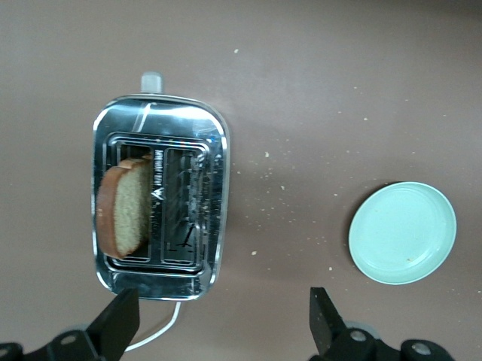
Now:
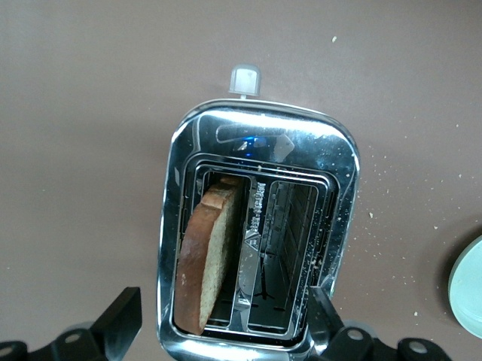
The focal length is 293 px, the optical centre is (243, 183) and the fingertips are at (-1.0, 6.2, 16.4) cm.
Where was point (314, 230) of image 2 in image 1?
[199, 182]
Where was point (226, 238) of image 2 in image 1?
[140, 193]
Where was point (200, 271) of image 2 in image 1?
[112, 207]
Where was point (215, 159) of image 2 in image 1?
[126, 135]
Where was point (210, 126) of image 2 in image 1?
[120, 112]
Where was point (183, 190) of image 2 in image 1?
[105, 159]
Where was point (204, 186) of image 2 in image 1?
[121, 155]
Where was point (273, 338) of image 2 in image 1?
[183, 269]
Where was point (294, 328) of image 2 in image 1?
[197, 259]
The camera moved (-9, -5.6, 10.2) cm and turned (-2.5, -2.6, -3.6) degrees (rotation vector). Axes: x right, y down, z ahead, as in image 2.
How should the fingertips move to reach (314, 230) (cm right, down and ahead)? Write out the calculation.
Match in image 1: (199, 182)
Lens distortion: small
Corrected for the turn = (199, 182) rotated by (2.5, 2.6, 3.6) degrees = (213, 167)
Disparity in x = 213 - 314 = -101 px
Pixels from centre = 213 - 243 = -30 px
Depth = (focal length * move right - pixels from centre * move ahead) / disparity = (293 * (-9) - (-30) * 10.2) / (-101) = (-2637 - (-306)) / (-101) = -2331 / (-101) = 23.1 cm
Right of the camera = (x - centre x) * depth / focal length = (314 - 243) * 23.1 / 293 = 5.6 cm
Down from the camera = (y - centre y) * depth / focal length = (230 - 183) * 23.1 / 293 = 3.7 cm
Offset = (right, down, depth) - fingertips = (5.6, 3.7, 23.1) - (-1.0, 6.2, 16.4) = (6.6, -2.5, 6.7) cm
If I closed now, would that point be between the fingertips? no
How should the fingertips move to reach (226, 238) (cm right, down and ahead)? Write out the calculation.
Match in image 1: (140, 193)
Lens distortion: small
Corrected for the turn = (140, 193) rotated by (2.5, 2.6, 3.6) degrees = (155, 174)
Disparity in x = 155 - 226 = -71 px
Pixels from centre = 155 - 243 = -88 px
Depth = (focal length * move right - pixels from centre * move ahead) / disparity = (293 * (-9) - (-88) * 10.2) / (-71) = (-2637 - (-897.6)) / (-71) = -1739.4 / (-71) = 24.5 cm
Right of the camera = (x - centre x) * depth / focal length = (226 - 243) * 24.5 / 293 = -1.4 cm
Down from the camera = (y - centre y) * depth / focal length = (238 - 183) * 24.5 / 293 = 4.6 cm
Offset = (right, down, depth) - fingertips = (-1.4, 4.6, 24.5) - (-1.0, 6.2, 16.4) = (-0.4, -1.6, 8.1) cm
If I closed now, would that point be between the fingertips? no
